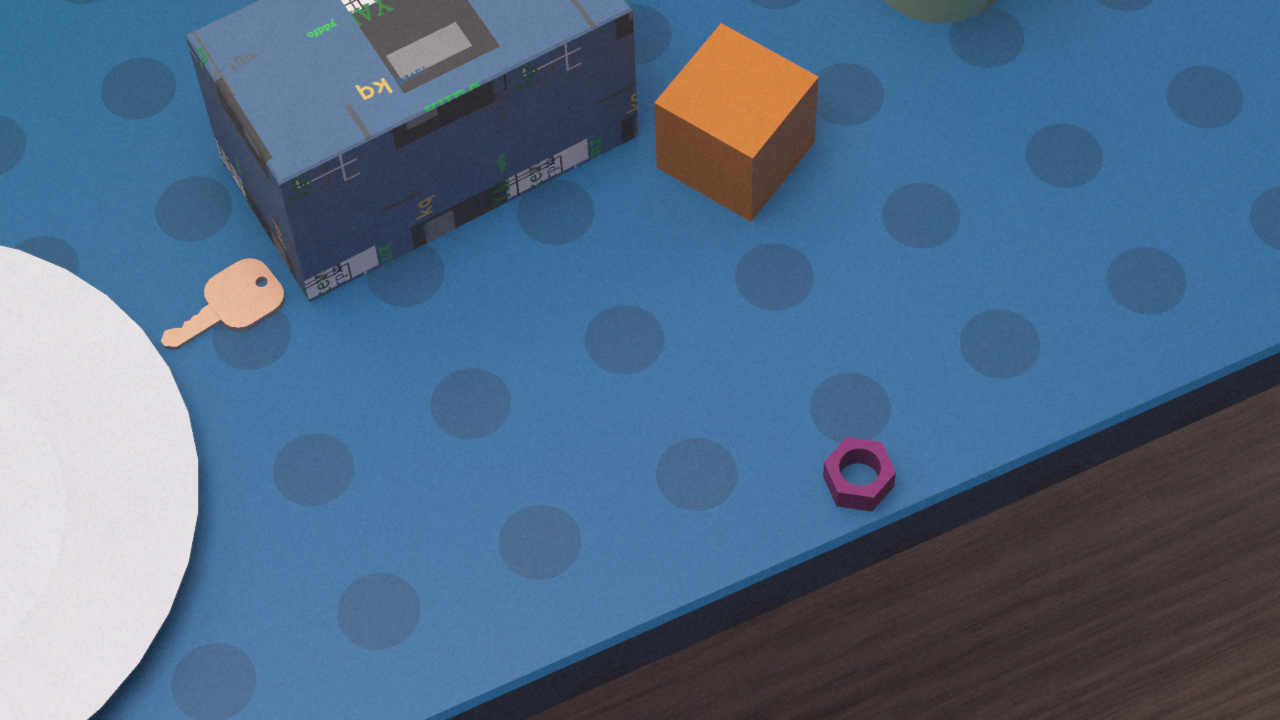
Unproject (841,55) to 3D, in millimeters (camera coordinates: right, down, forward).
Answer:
(68, -103, 921)

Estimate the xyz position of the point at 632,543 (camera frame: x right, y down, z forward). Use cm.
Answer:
(-0.2, 5.6, 83.4)

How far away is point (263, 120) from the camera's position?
82.8 cm

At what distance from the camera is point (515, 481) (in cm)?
84.6

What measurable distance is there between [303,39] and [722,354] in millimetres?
164

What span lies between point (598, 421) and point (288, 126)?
0.133m

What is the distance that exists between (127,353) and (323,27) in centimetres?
12.0

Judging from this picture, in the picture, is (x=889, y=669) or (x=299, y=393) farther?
(x=889, y=669)

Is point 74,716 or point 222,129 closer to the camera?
point 74,716

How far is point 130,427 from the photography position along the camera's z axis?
2.772 feet

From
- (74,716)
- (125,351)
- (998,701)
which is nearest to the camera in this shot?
(74,716)

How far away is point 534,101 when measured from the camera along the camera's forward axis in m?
0.856

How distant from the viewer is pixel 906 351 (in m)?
0.865

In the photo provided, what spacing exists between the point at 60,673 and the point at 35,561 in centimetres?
4.3

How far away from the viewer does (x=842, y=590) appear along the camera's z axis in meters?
1.499

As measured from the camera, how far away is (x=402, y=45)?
84.0 centimetres

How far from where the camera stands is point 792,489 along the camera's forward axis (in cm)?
84.2
